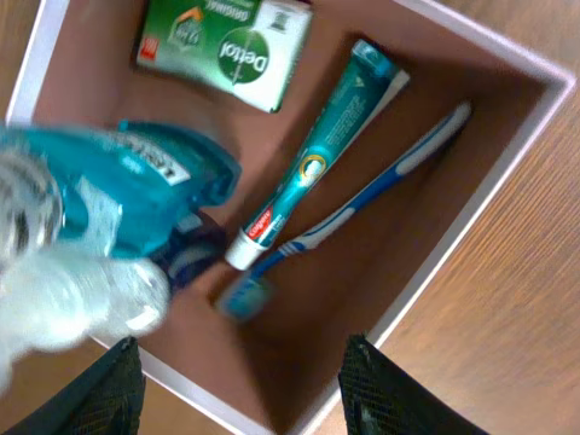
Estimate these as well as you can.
fingertips → the blue toothbrush seen at (375, 187): 0.159 metres
range to the green Dettol soap box seen at (226, 50) from gripper tips: 0.167 metres
Hand cam up/down from the tool axis for the container seen at (531, 120): up
fingertips to the teal toothpaste tube seen at (315, 155): right: 0.040 metres, up: 0.007 metres and forward: 0.142 metres
the container seen at (531, 120) lateral offset from the gripper axis: right: 0.097 metres
the container seen at (531, 120) forward offset from fingertips along the gripper's axis: 0.062 metres
